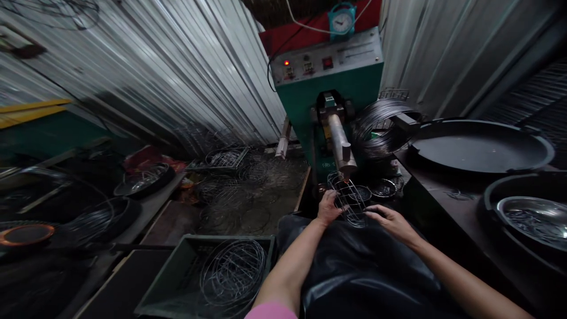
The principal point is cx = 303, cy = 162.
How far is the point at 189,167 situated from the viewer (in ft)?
4.676

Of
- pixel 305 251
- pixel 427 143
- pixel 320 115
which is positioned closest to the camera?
pixel 305 251

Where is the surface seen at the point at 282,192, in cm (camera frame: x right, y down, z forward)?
(-19.2, 37.3, 129.7)

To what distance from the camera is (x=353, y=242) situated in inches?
18.53

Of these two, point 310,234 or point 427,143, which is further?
point 427,143

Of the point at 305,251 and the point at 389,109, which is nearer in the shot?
the point at 305,251

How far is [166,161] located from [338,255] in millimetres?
2013

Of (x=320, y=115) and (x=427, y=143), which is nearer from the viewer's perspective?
(x=320, y=115)

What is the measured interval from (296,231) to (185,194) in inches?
56.72

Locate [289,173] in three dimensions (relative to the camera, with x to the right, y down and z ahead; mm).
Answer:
(-134, 152, 1368)

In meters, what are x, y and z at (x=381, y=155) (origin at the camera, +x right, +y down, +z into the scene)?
(0.347, -0.041, 0.623)

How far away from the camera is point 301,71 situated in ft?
1.515

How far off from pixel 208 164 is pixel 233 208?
59.9 centimetres

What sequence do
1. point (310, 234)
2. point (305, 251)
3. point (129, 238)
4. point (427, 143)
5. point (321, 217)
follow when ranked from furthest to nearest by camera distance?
point (129, 238) → point (427, 143) → point (321, 217) → point (310, 234) → point (305, 251)

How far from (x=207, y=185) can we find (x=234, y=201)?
0.356 meters

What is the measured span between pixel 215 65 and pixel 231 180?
115.3cm

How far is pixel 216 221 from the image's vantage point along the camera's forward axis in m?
1.174

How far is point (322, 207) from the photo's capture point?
0.451 meters

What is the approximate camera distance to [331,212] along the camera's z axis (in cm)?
42.8

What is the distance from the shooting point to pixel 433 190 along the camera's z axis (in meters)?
0.562

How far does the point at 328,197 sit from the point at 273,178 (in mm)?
986

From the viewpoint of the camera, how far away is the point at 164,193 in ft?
3.825

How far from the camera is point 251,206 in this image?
46.64 inches
